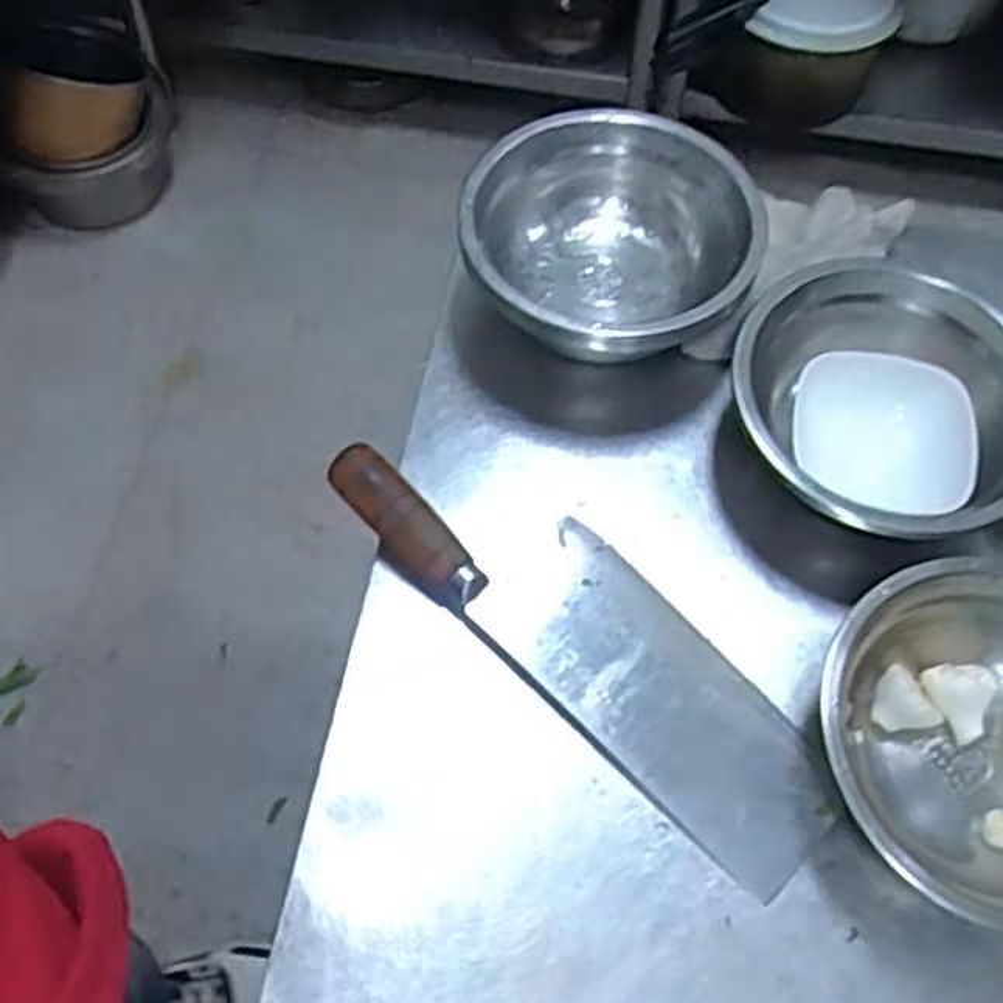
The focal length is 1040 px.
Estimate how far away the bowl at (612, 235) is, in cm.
61.3
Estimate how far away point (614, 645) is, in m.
0.51
